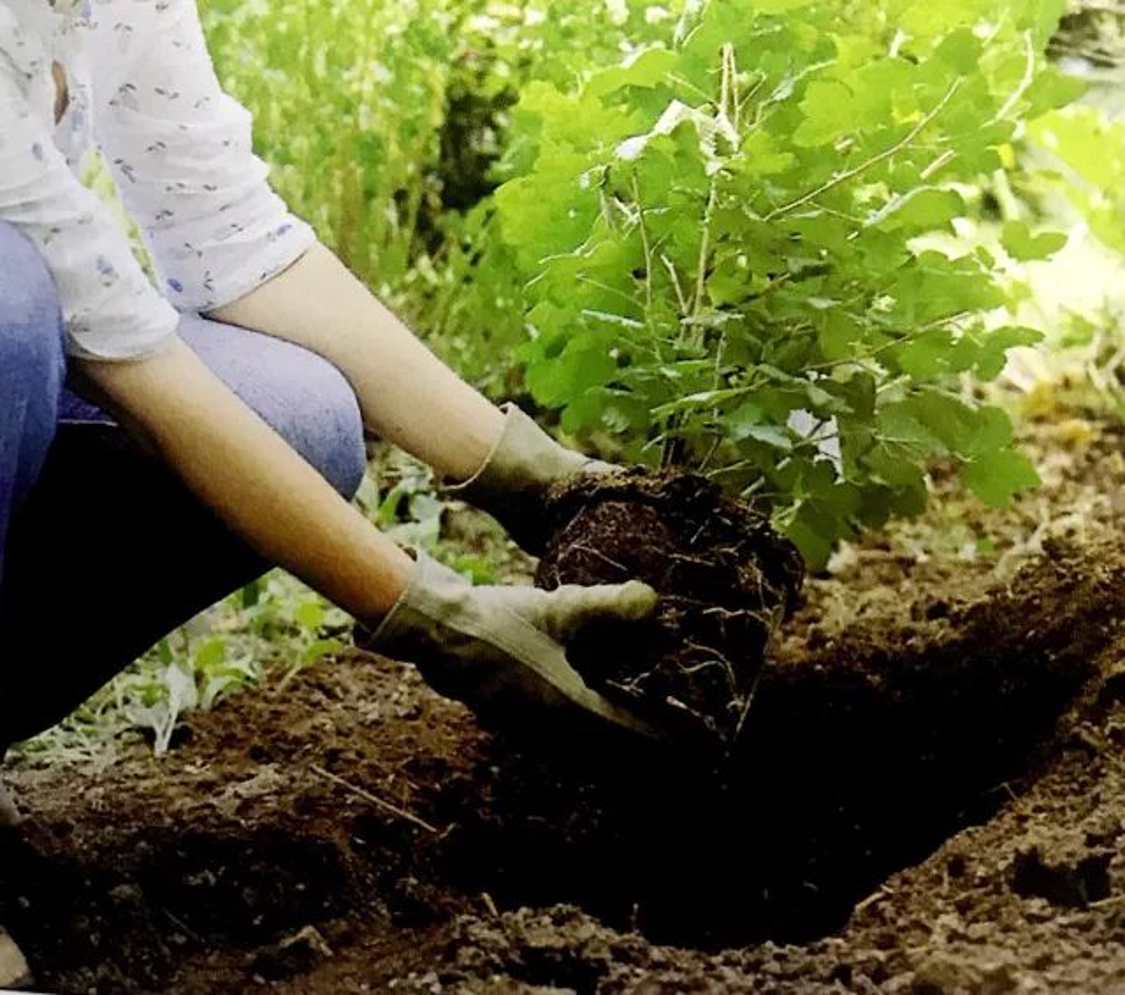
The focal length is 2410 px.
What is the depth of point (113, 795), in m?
1.771
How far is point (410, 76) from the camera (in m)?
2.263
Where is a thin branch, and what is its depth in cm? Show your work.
Location: (870, 160)
Opposite edges: (767, 220), (962, 81)
Apparent span = √((962 - 767)² + (220 - 81)²) = 239 px
Actual span ≈ 16.5 cm
Depth = focal length · actual span / apparent span = 2410 · 16.5 / 239 = 166.4 cm
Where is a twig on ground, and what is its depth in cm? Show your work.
Location: (375, 798)
Opposite edges: (310, 765), (440, 834)
Apparent span = √((440 - 310)² + (834 - 765)²) = 147 px
Actual span ≈ 10.6 cm
Depth = focal length · actual span / apparent span = 2410 · 10.6 / 147 = 173.8 cm
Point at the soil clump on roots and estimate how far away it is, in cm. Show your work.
Location: (691, 584)
Opposite edges: (610, 479), (740, 721)
Apparent span = √((740 - 610)² + (721 - 479)²) = 275 px
Actual span ≈ 19.3 cm
Depth = focal length · actual span / apparent span = 2410 · 19.3 / 275 = 169.1 cm
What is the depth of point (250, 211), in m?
1.750
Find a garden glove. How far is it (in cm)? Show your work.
Location: (505, 644)
Opposite edges: (382, 623), (653, 732)
Apparent span = √((653 - 382)² + (732 - 623)²) = 292 px
Actual span ≈ 19.2 cm
Depth = focal length · actual span / apparent span = 2410 · 19.2 / 292 = 158.5 cm
